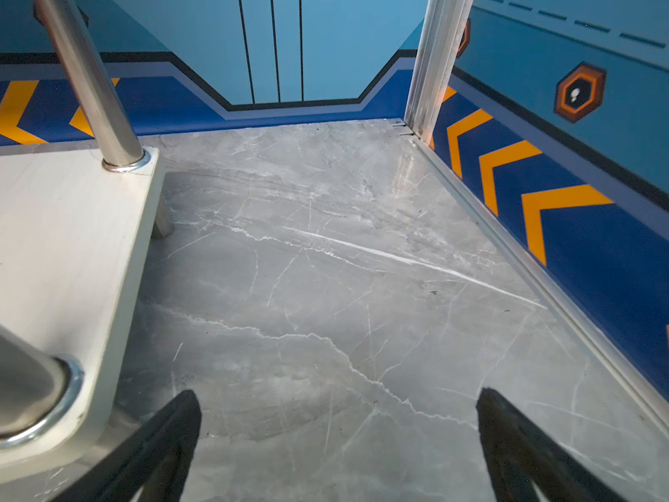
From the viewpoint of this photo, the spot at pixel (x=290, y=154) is 35.2 cm away.
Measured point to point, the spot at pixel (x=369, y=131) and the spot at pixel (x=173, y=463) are 40.2 cm apart.
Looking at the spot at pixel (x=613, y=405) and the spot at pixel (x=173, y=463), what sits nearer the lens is the spot at pixel (x=173, y=463).
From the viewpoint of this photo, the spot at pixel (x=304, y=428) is 16.5 cm away.
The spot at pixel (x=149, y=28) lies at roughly 32.3 cm from the camera.
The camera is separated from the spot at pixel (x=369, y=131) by 40.5 cm.
